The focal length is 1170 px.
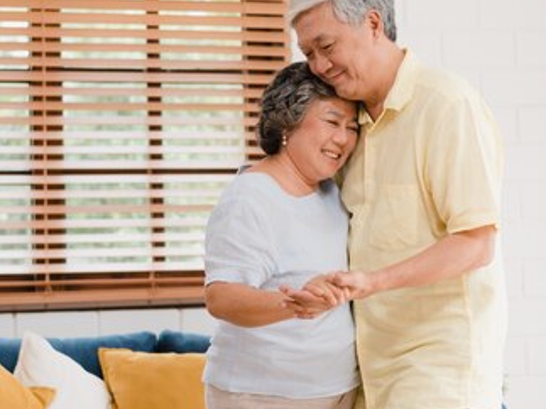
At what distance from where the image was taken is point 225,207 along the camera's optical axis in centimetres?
242

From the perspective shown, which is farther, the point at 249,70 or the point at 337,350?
the point at 249,70

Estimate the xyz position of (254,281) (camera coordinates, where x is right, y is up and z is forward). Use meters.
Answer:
(-0.04, -0.16, 2.36)

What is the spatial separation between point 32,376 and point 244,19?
64.4 inches

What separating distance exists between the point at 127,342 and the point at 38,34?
1201 mm

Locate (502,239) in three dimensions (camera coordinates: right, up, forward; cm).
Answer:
(91, -14, 467)

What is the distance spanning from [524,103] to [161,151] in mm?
1502

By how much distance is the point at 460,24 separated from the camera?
4.69 meters

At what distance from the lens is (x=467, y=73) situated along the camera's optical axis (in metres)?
4.68

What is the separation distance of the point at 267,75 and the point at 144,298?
97 centimetres

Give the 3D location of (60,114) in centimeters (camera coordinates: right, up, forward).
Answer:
(-78, 33, 427)

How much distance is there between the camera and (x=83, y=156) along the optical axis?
168 inches

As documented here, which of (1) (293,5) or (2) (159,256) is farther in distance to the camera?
(2) (159,256)

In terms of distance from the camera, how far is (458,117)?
236cm

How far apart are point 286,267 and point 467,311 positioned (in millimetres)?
377

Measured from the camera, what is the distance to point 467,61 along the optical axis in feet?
15.4

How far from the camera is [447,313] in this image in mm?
2374

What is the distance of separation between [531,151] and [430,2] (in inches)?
28.5

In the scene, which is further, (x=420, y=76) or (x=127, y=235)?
(x=127, y=235)

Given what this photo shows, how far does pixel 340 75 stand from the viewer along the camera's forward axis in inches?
97.7

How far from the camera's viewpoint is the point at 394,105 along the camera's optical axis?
2.43 m
